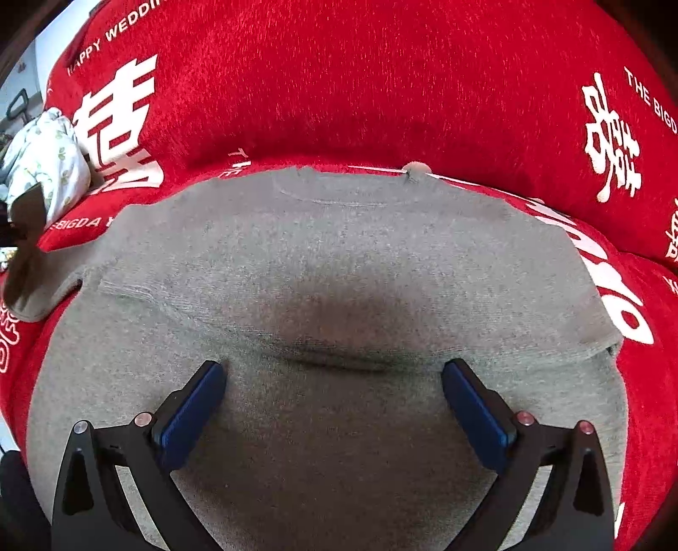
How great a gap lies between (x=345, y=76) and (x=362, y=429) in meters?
0.310

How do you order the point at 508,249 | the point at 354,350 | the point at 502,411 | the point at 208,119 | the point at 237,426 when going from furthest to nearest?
the point at 208,119 → the point at 508,249 → the point at 354,350 → the point at 237,426 → the point at 502,411

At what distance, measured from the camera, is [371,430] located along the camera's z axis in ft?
0.303

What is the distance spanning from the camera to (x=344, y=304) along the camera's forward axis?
0.448 ft

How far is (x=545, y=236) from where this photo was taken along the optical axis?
18.3 cm

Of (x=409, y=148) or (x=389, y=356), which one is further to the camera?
(x=409, y=148)

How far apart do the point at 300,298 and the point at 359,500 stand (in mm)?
103

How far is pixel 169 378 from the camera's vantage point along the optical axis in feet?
0.349

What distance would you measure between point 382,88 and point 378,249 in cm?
19.6

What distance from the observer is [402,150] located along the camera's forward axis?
0.274m

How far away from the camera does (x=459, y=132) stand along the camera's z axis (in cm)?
22.9

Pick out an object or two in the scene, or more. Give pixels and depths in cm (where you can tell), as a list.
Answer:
- grey-brown knitted sweater (339, 263): 15.8 cm
- red backrest cushion (424, 64)
- red cover (382, 85): 21.2 cm

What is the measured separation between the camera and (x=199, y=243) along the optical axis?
7.01 inches

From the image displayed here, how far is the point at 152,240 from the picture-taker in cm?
18.5

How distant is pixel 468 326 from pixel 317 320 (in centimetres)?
7.9

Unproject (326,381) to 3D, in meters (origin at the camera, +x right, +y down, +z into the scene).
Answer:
(-0.002, 0.040, 0.107)

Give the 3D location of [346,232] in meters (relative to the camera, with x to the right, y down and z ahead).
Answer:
(0.010, -0.039, 0.180)

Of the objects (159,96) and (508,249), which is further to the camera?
(159,96)
